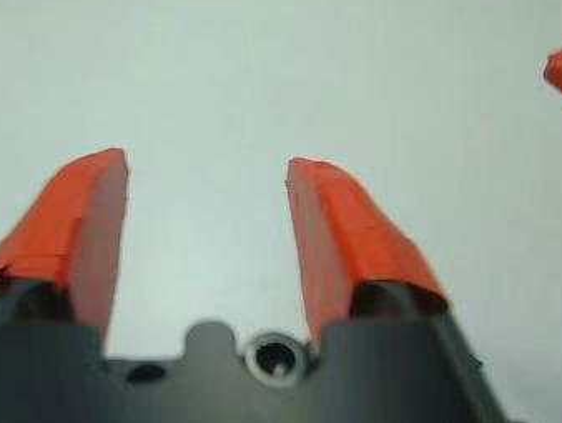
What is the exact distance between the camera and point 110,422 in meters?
0.052

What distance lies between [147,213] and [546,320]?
216mm

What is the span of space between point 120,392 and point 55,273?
0.100ft

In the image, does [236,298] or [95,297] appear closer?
[95,297]

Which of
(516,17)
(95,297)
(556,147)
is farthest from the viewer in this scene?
(516,17)

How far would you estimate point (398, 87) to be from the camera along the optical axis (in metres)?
0.436

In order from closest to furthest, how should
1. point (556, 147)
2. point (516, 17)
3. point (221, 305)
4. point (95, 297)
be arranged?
point (95, 297)
point (221, 305)
point (556, 147)
point (516, 17)

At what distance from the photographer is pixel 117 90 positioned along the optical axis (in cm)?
38.3

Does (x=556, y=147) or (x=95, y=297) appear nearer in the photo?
(x=95, y=297)

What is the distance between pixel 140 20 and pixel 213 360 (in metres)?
0.494

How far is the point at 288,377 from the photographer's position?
2.46 inches

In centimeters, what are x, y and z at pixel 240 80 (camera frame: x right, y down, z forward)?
(-3.4, -10.9, 41.5)

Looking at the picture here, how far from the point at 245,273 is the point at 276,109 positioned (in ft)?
0.558

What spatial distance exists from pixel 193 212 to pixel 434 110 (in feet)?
0.736

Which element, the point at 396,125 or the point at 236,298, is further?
the point at 396,125

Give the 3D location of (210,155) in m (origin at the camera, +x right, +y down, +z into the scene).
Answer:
(-0.048, -0.038, 0.334)

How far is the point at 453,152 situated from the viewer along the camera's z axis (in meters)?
0.372

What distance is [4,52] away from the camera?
1.337 ft

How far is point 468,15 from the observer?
1.888 ft

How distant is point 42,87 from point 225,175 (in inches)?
7.03

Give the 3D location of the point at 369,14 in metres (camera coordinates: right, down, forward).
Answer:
(0.094, -0.211, 0.554)

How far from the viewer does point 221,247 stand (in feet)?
0.899

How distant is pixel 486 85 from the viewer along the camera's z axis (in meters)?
0.455
